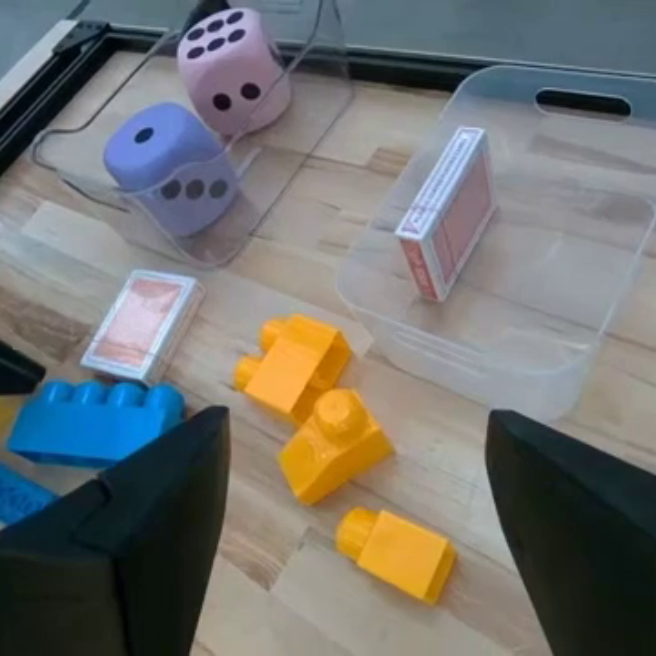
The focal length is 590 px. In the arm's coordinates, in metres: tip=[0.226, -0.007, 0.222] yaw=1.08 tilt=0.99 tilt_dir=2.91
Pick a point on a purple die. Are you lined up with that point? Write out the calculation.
Purple die: at (164, 155)
Going straight down, the gripper lands at: (497, 611)
Offset right in the image ≈ -0.183 m
Offset up in the image ≈ 0.313 m
Image right, in the arm's axes = (cos(yaw), sin(yaw)) = (cos(1.08), sin(1.08)) = (0.471, 0.882)
Image up, in the arm's axes = (-sin(yaw), cos(yaw)) = (-0.882, 0.471)
Move = offset right · image right + offset up · image up = -0.183 · (0.471, 0.882) + 0.313 · (-0.882, 0.471) = (-0.362, -0.014) m
New position = tip + move = (0.226, -0.007) + (-0.362, -0.014) = (-0.136, -0.021) m
Length of the move = √((-0.362)² + (-0.014)²) = 0.362 m
Lined up (within 0.02 m)? 0.362 ≥ 0.02, so no
